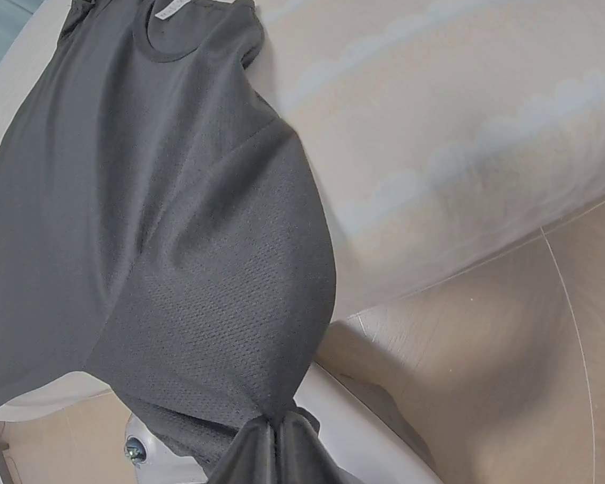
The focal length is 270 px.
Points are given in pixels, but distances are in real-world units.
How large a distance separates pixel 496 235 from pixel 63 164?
14.40 inches

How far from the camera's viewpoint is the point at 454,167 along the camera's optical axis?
0.121 metres

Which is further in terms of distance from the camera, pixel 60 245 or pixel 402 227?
pixel 60 245

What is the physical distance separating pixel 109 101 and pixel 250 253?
0.637ft

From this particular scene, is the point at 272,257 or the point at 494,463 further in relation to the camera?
the point at 494,463

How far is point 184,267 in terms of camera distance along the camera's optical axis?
12.7 cm

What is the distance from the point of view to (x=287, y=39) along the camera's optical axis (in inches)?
5.98

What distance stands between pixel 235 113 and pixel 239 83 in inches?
0.83

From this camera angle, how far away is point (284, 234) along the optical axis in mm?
121

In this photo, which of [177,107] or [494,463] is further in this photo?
[494,463]

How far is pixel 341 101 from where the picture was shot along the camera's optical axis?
0.134 m

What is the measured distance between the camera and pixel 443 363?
1.467ft

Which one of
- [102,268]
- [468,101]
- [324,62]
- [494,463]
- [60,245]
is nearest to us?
[468,101]

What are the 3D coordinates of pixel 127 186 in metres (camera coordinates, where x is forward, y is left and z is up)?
(0.172, 0.123, 0.043)

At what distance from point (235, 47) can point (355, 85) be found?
0.080 m

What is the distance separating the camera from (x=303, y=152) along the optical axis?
0.134 m

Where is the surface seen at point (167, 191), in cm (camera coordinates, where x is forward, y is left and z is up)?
(15.0, 7.8, 3.1)

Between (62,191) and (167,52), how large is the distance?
15.9 centimetres

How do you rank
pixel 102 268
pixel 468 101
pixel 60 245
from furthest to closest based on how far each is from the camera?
pixel 60 245
pixel 102 268
pixel 468 101

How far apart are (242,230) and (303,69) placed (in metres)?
0.098

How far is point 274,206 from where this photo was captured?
4.90 inches

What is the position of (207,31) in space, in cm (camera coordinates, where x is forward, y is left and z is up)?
(17.1, 6.5, 15.9)

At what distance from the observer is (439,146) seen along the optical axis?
12.0 centimetres
